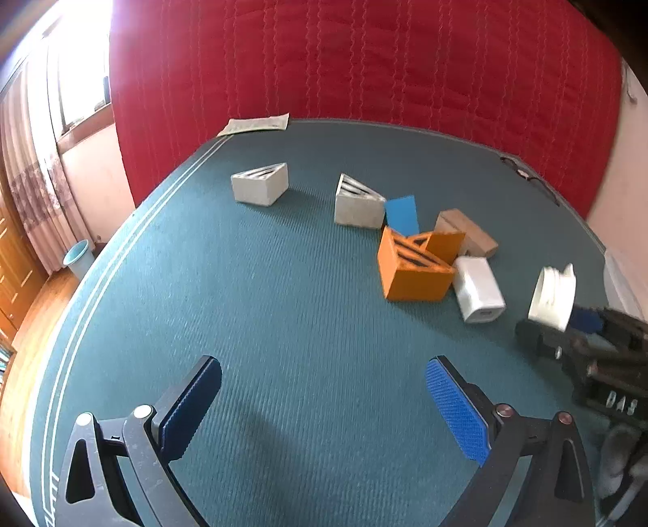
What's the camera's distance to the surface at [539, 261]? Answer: From the lens, the surface at [539, 261] is about 0.198 metres away.
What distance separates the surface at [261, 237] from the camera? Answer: Relative to the camera, the surface at [261, 237] sits at a depth of 0.201 metres.
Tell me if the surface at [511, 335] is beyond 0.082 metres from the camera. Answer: Yes.
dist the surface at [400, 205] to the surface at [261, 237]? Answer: Going straight from the surface at [400, 205] to the surface at [261, 237] covers 0.114 metres.
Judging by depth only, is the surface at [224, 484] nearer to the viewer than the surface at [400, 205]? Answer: Yes.
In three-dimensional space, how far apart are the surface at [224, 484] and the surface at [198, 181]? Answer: The real-world distance between the surface at [224, 484] and the surface at [198, 181] is approximately 0.326 metres.
